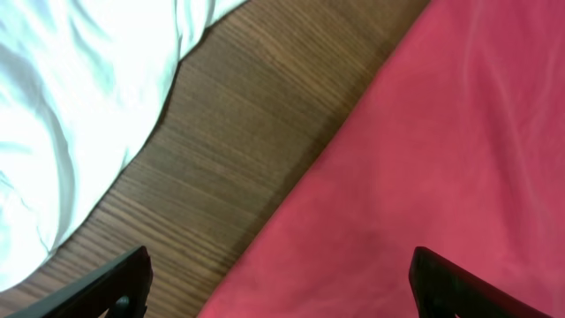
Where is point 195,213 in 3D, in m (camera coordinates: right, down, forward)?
(-0.059, 0.036, 0.194)

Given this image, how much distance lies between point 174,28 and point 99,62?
0.045 meters

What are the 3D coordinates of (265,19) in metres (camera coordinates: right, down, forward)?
(-0.010, -0.083, 0.169)

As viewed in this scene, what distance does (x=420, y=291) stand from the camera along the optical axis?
0.292 ft

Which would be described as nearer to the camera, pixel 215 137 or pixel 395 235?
pixel 215 137

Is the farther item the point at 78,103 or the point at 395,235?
the point at 395,235

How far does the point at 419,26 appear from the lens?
0.606 ft

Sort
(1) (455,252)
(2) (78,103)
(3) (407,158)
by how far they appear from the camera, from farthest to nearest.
(1) (455,252), (3) (407,158), (2) (78,103)

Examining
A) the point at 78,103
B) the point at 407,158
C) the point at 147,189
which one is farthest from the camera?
the point at 407,158

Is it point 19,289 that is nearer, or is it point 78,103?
point 78,103

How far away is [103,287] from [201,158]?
119 mm

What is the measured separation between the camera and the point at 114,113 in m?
0.164

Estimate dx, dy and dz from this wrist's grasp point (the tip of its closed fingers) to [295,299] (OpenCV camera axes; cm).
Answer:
(1.1, 7.8, 13.3)

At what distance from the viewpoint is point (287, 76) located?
0.180m

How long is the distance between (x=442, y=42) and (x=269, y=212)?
0.164 meters

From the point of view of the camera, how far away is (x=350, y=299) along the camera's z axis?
238mm

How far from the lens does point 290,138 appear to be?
191 millimetres

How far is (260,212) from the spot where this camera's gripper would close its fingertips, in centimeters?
10.8

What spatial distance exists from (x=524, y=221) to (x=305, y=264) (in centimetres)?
19.6

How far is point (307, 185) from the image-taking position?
0.664ft

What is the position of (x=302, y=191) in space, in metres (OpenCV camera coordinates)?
(0.014, 0.022, 0.203)

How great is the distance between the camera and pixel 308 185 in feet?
0.664

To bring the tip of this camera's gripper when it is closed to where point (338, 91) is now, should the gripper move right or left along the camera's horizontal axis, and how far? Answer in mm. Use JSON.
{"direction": "right", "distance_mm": 37}

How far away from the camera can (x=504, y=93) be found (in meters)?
0.208

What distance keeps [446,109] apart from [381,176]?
2.58 inches

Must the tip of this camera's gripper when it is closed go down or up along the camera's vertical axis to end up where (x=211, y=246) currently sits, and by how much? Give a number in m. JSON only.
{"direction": "down", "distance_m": 0.028}

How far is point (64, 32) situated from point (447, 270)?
0.199m
